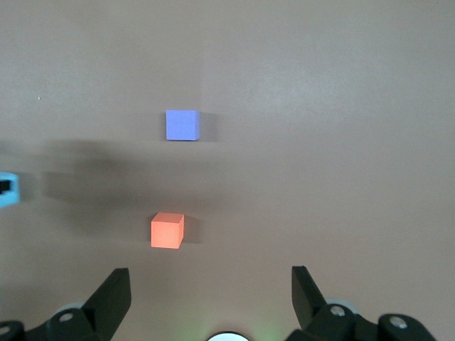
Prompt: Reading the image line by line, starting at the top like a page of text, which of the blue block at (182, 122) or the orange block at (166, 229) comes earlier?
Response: The blue block

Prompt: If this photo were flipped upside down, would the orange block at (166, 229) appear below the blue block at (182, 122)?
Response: No

